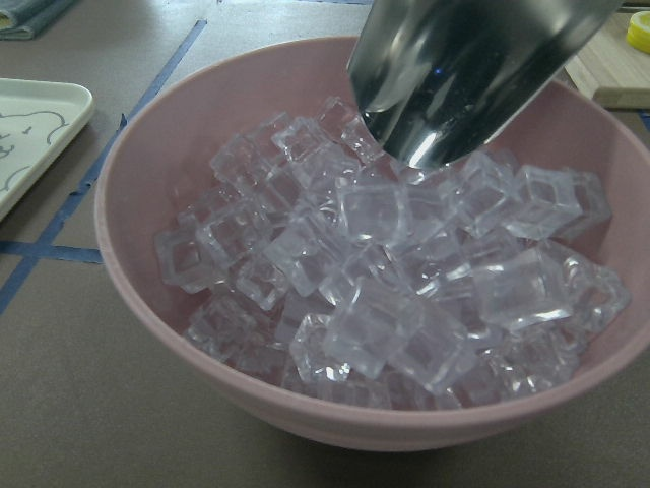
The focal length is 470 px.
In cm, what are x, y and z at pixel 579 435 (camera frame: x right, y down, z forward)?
(10.8, 8.1, 20.1)

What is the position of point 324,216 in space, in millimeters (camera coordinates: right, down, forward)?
(0, -13, 193)

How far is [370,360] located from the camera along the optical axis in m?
0.157

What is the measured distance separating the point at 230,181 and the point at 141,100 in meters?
0.218

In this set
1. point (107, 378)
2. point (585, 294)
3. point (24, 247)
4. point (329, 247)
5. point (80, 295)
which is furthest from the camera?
point (24, 247)

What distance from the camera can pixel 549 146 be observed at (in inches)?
8.51

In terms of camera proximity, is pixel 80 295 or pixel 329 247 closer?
pixel 329 247

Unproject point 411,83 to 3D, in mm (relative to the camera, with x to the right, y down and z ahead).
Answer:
(34, -64, 185)

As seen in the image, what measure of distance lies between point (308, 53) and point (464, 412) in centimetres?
19.0

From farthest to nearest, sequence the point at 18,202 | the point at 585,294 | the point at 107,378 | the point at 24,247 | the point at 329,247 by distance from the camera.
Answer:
the point at 18,202
the point at 24,247
the point at 107,378
the point at 329,247
the point at 585,294

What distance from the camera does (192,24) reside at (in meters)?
0.482

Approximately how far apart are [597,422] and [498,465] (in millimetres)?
51

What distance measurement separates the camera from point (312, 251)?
0.186m

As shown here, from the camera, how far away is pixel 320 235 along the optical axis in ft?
0.616

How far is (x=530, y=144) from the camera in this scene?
22.3 centimetres

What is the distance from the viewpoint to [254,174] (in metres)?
0.215

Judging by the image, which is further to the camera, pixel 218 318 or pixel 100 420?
pixel 100 420

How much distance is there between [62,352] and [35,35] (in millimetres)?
384

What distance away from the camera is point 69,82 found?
0.401m

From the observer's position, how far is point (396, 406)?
6.20 inches

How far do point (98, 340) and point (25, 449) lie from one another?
54mm

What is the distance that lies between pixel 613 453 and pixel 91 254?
0.906 feet

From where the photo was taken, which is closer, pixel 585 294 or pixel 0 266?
pixel 585 294
